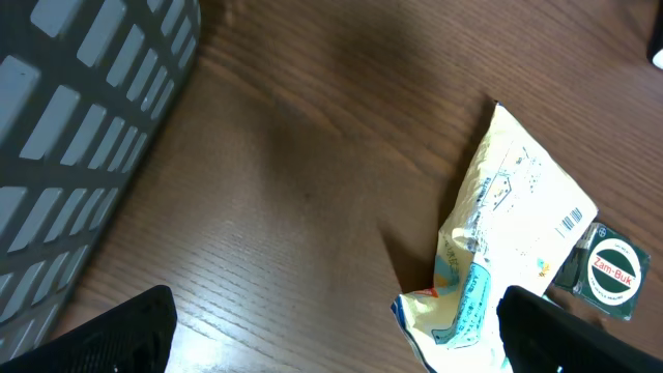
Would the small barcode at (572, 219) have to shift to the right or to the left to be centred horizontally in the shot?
Left.
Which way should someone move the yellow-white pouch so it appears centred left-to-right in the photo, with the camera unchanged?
Left.
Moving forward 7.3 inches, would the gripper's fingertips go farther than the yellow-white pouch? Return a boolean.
True
